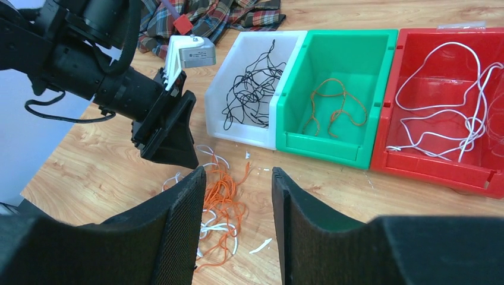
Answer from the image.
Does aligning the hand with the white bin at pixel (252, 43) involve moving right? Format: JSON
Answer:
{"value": true}
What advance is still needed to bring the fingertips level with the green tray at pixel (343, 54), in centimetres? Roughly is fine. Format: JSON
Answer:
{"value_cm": 26}
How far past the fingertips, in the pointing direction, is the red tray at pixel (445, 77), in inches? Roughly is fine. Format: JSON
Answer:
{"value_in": 8}
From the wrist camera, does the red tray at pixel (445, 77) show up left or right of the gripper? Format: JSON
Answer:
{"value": "right"}
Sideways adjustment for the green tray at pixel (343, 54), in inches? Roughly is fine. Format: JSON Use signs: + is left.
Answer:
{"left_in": -6}
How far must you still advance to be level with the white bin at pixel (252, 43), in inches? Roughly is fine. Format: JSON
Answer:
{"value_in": 13}
